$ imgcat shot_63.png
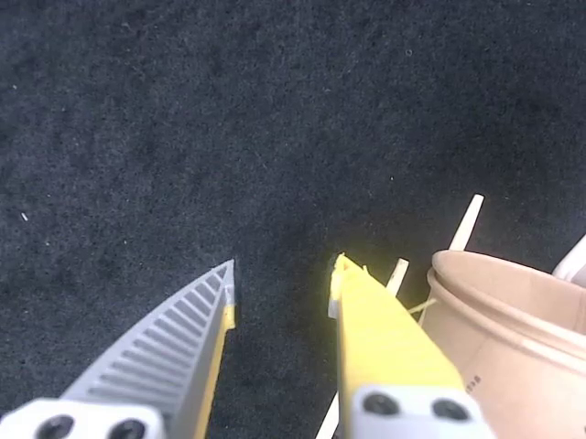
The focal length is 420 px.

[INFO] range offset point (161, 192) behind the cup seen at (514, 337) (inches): 2.2
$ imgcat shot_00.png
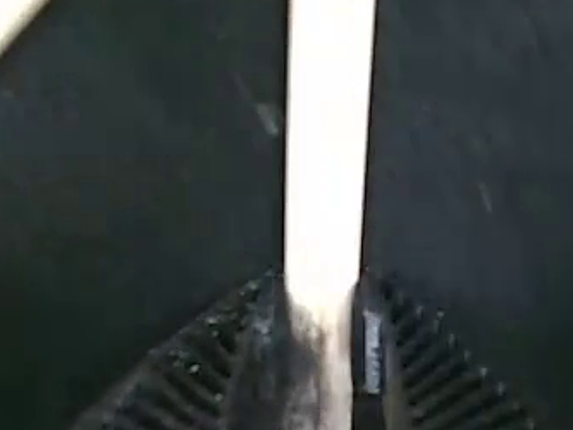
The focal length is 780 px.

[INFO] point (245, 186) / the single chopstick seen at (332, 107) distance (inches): 0.7
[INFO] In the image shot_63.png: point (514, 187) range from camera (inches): 6.9
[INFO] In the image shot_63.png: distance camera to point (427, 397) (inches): 3.1
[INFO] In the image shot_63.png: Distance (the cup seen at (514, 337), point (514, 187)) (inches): 3.5
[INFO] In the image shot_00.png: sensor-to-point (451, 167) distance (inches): 4.7
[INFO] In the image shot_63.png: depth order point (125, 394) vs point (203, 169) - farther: point (203, 169)
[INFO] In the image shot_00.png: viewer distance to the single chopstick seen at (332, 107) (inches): 4.6
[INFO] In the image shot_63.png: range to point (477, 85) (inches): 6.6
